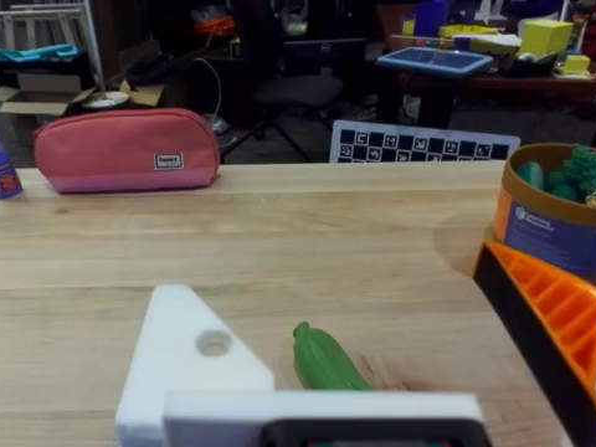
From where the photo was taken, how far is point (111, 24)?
3359mm

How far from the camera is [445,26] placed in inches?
78.34

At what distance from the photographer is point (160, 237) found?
1.663 feet

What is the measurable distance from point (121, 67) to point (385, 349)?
3661 millimetres

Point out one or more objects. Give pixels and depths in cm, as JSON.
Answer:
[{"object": "vegetable", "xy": [325, 360], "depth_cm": 31.2}]

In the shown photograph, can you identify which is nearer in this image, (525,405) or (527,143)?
(525,405)

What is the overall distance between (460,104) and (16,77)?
331.2 cm

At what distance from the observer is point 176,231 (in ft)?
1.698

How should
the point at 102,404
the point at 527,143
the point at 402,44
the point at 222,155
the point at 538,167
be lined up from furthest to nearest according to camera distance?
the point at 527,143, the point at 222,155, the point at 402,44, the point at 538,167, the point at 102,404

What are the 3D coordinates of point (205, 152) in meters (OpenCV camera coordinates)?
(-0.123, -0.095, 0.594)

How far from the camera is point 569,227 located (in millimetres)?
406

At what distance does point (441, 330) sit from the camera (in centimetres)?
40.2

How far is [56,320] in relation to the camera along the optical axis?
0.391 m

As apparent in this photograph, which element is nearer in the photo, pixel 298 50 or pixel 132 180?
pixel 132 180

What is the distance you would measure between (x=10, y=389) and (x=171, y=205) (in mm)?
287

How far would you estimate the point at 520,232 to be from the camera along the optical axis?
44.2 centimetres

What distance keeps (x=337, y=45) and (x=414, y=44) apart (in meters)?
1.477

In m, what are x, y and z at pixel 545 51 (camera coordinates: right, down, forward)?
(0.809, -0.563, 1.542)
